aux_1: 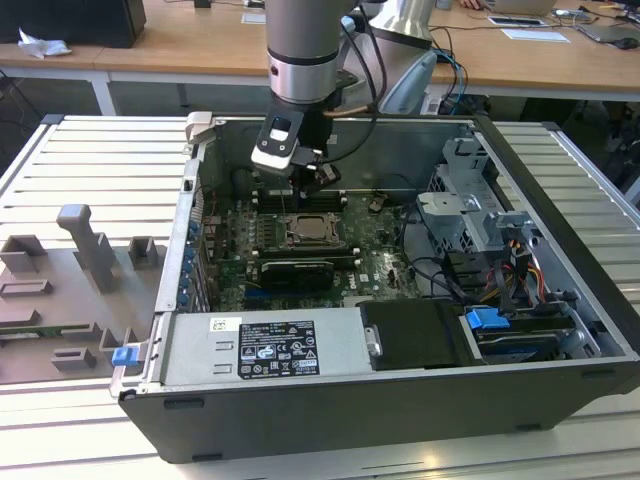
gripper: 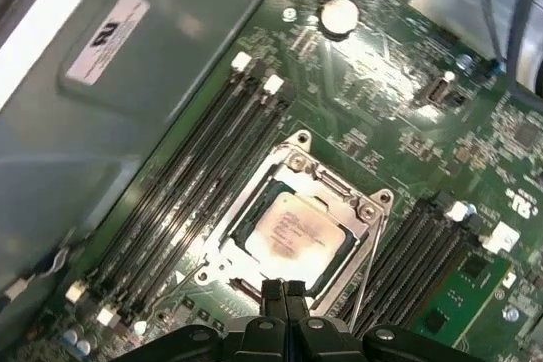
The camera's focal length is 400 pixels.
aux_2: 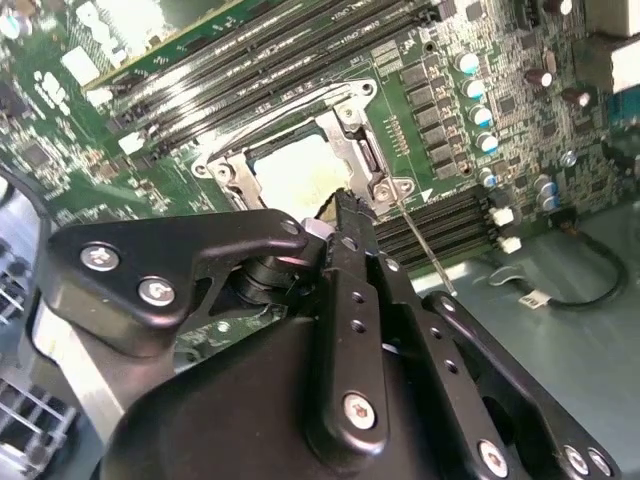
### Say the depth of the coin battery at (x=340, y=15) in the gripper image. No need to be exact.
216 millimetres

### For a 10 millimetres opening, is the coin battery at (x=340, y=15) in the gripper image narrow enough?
Nope

